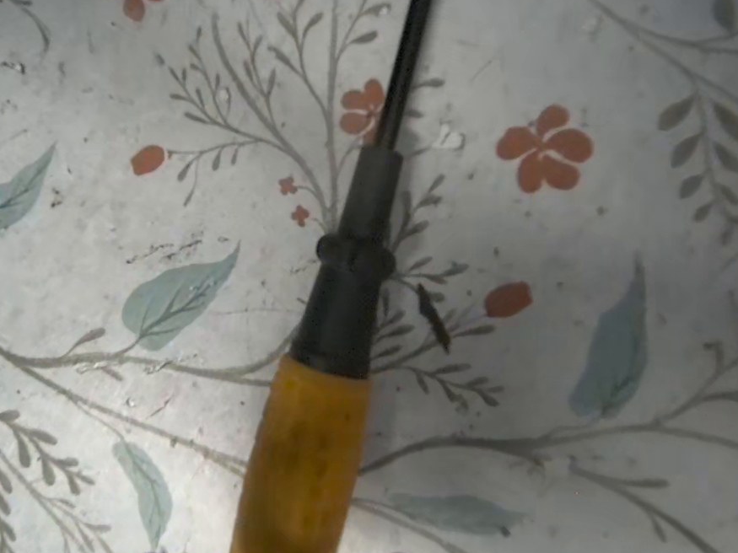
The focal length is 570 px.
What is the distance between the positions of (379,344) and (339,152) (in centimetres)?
4.0

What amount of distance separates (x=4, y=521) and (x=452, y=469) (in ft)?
0.36

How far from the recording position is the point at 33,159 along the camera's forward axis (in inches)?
4.76

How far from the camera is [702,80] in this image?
0.399 feet

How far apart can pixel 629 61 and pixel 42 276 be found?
13.3 centimetres

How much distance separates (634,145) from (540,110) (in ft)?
0.06

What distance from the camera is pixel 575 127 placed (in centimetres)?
12.2

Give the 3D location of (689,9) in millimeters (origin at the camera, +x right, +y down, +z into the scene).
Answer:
(60, -48, 120)

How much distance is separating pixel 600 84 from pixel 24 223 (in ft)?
0.42

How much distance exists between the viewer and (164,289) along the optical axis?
0.409ft

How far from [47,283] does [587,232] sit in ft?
0.39

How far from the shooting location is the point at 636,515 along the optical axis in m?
0.13

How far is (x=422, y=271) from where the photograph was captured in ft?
0.41

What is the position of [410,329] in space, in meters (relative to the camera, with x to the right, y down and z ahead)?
(0.007, 0.011, 0.126)

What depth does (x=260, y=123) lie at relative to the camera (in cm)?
12.1

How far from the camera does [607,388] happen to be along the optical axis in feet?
0.42

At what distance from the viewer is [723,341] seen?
127 mm

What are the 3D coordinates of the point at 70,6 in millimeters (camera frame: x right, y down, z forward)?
(-68, -57, 118)
